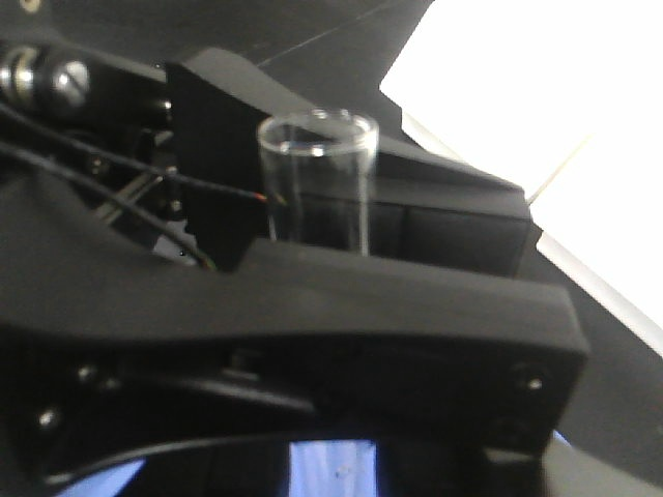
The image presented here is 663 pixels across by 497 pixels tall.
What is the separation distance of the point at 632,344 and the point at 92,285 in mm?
396

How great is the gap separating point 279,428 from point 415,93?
15.66 inches

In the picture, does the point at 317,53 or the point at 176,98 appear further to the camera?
the point at 317,53

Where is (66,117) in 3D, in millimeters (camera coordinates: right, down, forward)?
(-55, -25, 109)

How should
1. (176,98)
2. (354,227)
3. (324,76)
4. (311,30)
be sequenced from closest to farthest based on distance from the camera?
(354,227), (176,98), (324,76), (311,30)

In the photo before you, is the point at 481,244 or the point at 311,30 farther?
the point at 311,30

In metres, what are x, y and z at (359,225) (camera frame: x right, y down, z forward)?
(0.006, -0.002, 0.099)

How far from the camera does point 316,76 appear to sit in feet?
1.78

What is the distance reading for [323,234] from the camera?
0.321 feet

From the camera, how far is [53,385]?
6.5 cm

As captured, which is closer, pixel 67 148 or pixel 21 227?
pixel 21 227

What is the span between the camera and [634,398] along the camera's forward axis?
0.35 metres

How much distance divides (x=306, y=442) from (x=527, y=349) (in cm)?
3.3

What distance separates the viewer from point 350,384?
67mm

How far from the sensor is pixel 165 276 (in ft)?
0.23

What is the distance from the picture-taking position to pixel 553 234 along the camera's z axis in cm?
36.5

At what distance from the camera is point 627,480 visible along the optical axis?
0.231 feet

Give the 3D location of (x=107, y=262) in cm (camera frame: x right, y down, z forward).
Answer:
(-3.1, 0.4, 7.3)

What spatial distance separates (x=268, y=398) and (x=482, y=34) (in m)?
0.44

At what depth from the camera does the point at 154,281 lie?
0.230ft

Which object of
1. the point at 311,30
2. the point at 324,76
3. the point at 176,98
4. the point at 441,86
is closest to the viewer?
the point at 176,98

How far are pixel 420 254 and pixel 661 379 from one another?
34.1cm

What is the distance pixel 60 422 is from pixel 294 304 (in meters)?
0.03
